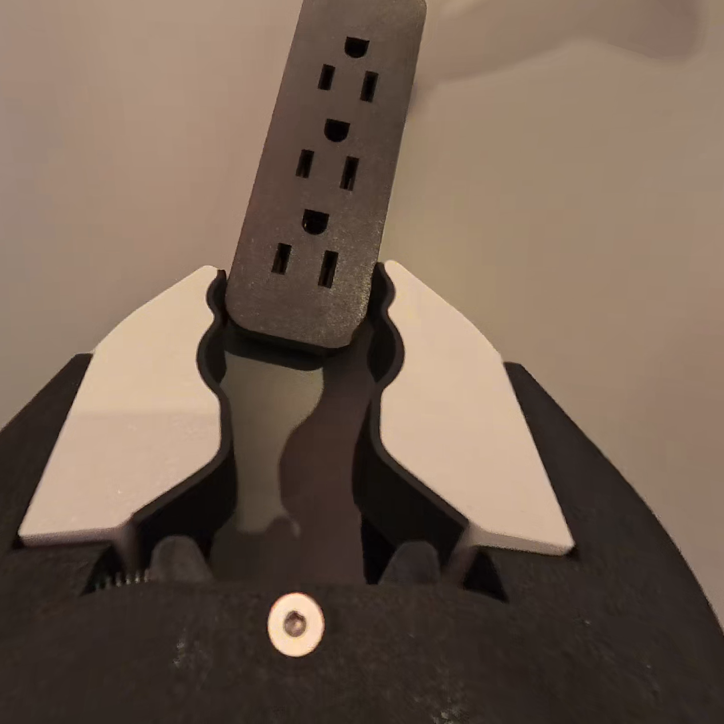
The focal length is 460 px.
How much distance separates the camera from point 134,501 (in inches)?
2.55

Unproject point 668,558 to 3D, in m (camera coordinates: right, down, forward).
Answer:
(0.039, 0.024, 0.070)

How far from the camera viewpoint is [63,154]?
0.134 metres

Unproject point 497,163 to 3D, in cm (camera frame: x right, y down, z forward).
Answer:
(4.6, -6.9, 15.9)

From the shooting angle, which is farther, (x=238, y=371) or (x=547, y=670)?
(x=238, y=371)

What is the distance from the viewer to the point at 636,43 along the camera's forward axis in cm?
17.1

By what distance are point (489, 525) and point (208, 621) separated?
3.9 centimetres

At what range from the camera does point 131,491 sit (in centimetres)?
6.6

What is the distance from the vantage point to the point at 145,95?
0.460 ft

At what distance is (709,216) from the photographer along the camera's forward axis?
0.169 metres

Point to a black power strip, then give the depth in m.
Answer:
[331,162], 0.124 m

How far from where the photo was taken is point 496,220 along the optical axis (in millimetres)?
157

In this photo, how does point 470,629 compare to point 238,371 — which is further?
point 238,371

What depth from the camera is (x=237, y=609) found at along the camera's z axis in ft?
0.174

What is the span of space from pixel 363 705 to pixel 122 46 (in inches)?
7.49

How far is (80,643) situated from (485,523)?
0.166 feet

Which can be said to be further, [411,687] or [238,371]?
[238,371]

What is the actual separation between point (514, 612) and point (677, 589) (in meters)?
0.024
